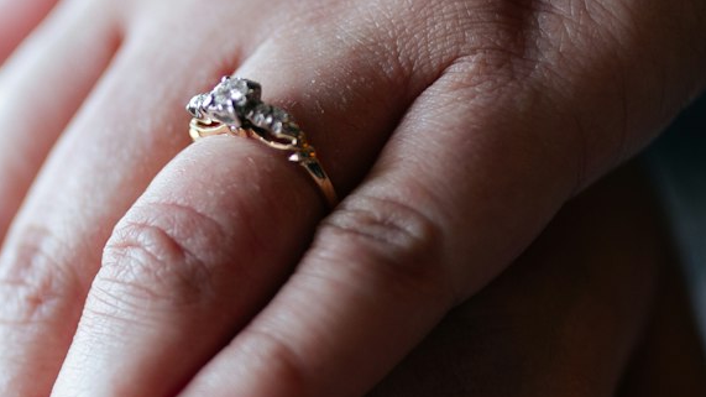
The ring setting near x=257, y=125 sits 20.8 cm from the camera.
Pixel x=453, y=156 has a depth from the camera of 20.1 cm.
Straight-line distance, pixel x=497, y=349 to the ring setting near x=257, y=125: 3.7 cm.
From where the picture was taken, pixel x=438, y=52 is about 20.9 cm away.
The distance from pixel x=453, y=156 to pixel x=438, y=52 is 1.4 cm.
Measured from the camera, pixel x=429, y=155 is 20.2 cm away.
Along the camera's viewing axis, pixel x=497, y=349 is 21.7 cm out.
